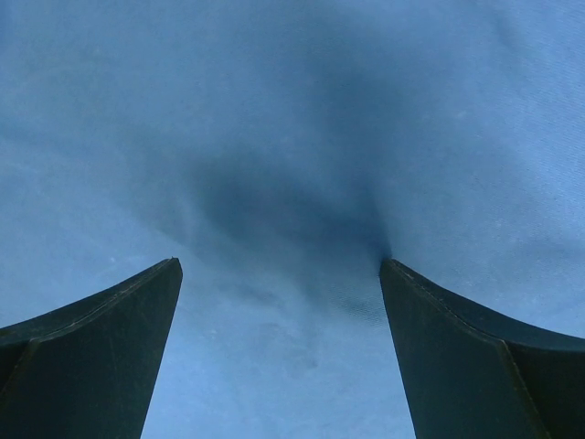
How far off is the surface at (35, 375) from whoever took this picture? Its depth is about 2.6 inches.
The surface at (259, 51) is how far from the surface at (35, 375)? Approximately 4.3 inches.
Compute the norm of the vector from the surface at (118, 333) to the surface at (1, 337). It's about 1.1 inches.
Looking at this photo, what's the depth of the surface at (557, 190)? Its depth is about 4.8 inches.
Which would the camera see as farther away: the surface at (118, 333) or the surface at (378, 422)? The surface at (378, 422) is further away.
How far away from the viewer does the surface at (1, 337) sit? Depth: 2.9 inches.
